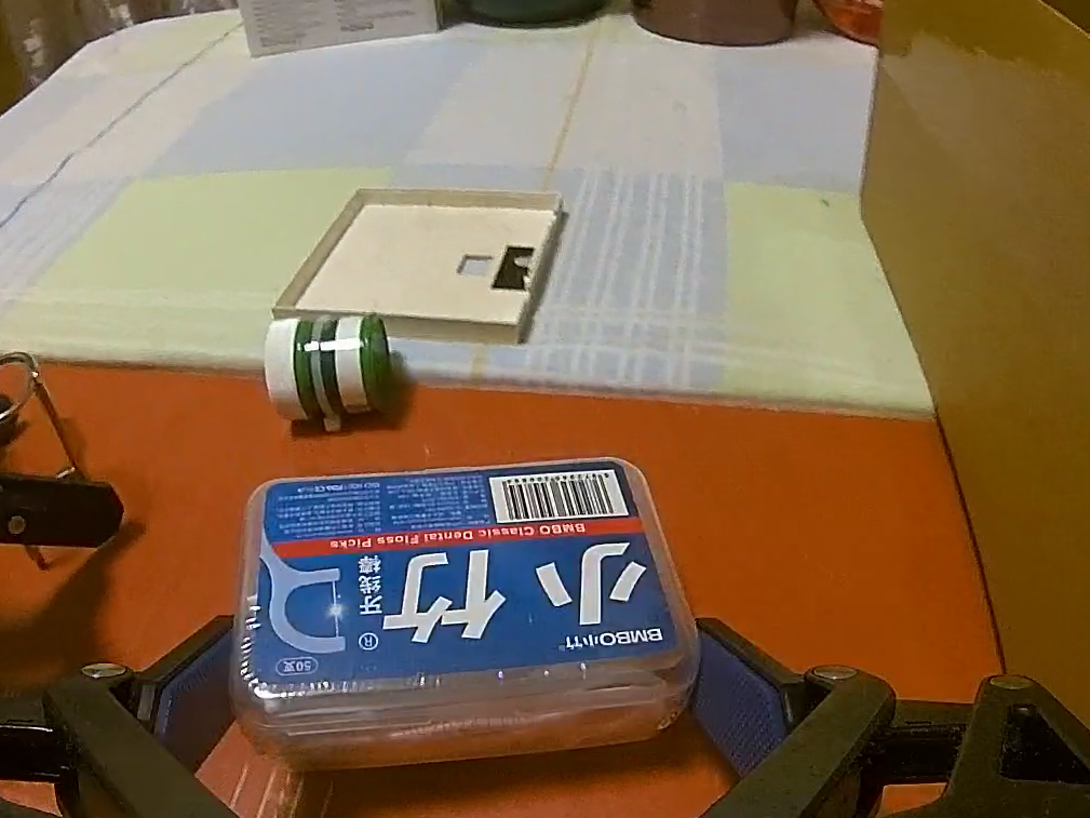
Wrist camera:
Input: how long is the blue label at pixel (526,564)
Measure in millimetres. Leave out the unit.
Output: 66
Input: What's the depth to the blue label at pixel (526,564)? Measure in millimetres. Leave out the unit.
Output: 133
